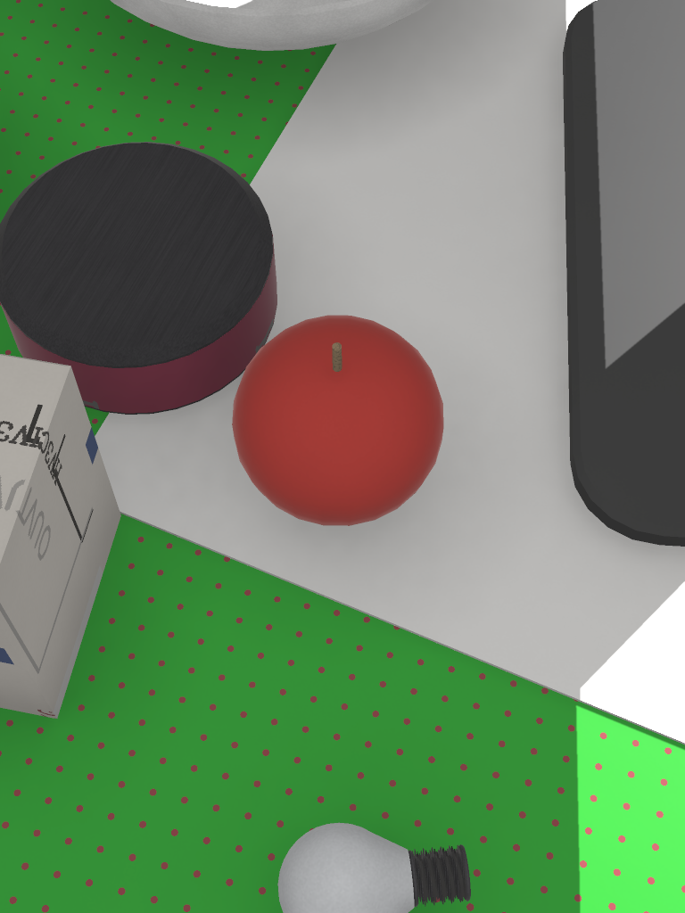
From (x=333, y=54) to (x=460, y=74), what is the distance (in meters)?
0.047

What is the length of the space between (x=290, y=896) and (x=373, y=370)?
135mm

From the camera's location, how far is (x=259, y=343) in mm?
414

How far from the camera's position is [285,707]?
0.368m

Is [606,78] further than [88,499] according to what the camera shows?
Yes

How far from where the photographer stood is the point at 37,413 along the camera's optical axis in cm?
31.7

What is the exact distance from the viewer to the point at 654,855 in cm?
34.8

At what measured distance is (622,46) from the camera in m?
0.473

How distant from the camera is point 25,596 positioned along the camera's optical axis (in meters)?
0.321

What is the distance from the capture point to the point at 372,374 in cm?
35.5

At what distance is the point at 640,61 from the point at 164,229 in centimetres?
18.6

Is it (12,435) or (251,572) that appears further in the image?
(251,572)

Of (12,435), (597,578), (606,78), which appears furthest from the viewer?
(606,78)

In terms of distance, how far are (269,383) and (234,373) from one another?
0.178ft

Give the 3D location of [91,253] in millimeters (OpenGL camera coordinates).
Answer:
(-75, 60, -399)

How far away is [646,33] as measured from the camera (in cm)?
47.6

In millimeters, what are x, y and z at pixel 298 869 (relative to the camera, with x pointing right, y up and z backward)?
(-11, -99, -321)

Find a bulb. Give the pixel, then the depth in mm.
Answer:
(367, 874), 318 mm
